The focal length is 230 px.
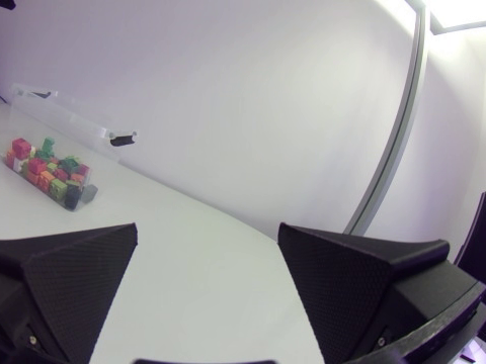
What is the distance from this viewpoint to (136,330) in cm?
21.6

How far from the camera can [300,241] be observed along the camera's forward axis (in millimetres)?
88

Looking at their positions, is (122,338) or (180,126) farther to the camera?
(180,126)

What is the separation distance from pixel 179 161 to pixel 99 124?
13.42 inches

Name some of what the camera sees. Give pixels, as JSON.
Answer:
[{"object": "container", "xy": [47, 101]}]

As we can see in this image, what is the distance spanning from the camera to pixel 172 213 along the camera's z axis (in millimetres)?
590

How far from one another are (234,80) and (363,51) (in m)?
0.596

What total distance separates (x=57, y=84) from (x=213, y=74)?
0.614 metres

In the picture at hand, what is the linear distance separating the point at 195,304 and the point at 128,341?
138 millimetres

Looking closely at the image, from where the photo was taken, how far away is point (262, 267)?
558 mm

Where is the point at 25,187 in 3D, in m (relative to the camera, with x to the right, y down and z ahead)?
(-0.417, 0.018, 0.299)

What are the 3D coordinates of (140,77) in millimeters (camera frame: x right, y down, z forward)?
(-341, -361, 676)

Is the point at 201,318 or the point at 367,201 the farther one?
the point at 367,201

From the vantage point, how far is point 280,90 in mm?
763

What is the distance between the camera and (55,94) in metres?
0.407

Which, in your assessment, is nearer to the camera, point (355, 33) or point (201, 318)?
point (201, 318)

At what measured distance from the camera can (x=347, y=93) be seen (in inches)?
31.65

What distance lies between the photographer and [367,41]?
0.761 metres
